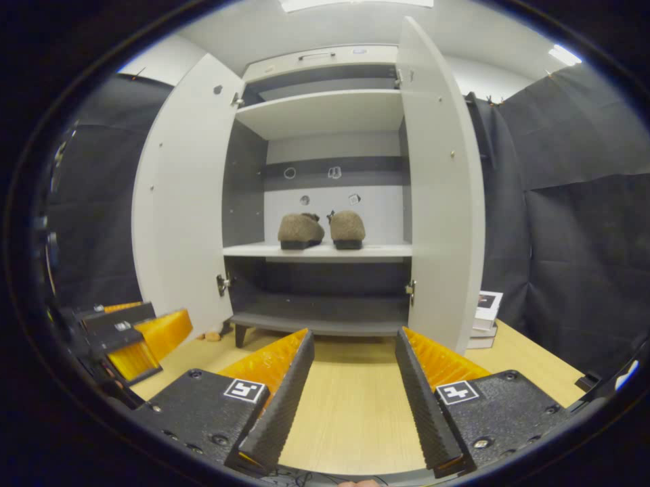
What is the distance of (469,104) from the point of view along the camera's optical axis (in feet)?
2.569

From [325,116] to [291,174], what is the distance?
0.883 ft

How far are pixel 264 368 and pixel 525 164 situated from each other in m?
1.304

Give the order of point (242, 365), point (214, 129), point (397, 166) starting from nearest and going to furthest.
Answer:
point (242, 365) < point (214, 129) < point (397, 166)

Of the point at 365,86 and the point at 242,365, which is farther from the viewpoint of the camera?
the point at 365,86

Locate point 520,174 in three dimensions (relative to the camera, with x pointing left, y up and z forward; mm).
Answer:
(-997, 433, 728)

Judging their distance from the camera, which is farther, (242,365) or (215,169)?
(215,169)

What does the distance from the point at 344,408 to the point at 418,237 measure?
39.9 centimetres

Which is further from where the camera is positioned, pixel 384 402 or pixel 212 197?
pixel 212 197

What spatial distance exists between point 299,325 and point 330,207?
43.7 cm

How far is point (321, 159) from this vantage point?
0.705 metres

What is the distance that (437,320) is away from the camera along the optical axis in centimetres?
25.4

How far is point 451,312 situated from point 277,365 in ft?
0.674

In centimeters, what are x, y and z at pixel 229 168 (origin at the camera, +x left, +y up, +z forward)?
(27.1, 23.6, 53.2)

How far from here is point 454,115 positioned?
0.534 feet

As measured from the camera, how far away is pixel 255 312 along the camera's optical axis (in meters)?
0.525

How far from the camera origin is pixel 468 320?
17.6 centimetres

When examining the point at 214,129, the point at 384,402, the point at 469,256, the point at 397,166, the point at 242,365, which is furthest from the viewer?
the point at 397,166

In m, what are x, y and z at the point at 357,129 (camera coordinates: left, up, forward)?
(-0.095, 0.438, 0.634)

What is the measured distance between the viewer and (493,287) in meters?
0.838

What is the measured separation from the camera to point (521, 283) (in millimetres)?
769

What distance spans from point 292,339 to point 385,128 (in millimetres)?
728

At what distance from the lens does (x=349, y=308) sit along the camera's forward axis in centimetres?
55.1
